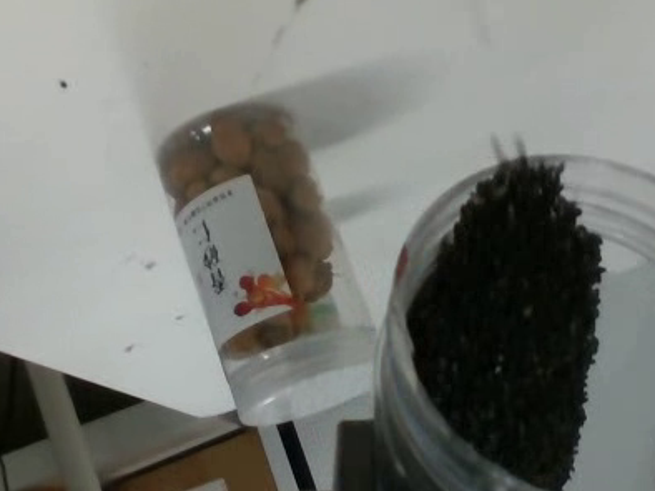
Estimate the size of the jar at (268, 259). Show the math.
Physical size: about 13.0 cm
Edges: (219, 110), (319, 410)
Size in the image = sqrt((319 - 219)^2 + (410 - 110)^2) = 316 px
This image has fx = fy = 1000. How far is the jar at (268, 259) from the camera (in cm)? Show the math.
Depth = focal length * physical size / size in the image = 1000 * 13.0 / 316 = 41.1 cm
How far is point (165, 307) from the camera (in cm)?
59.8
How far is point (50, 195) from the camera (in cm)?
42.3
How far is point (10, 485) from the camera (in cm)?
130.6
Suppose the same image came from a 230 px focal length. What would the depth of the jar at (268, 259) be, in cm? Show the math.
Depth = focal length * physical size / size in the image = 230 * 13.0 / 316 = 9.5 cm
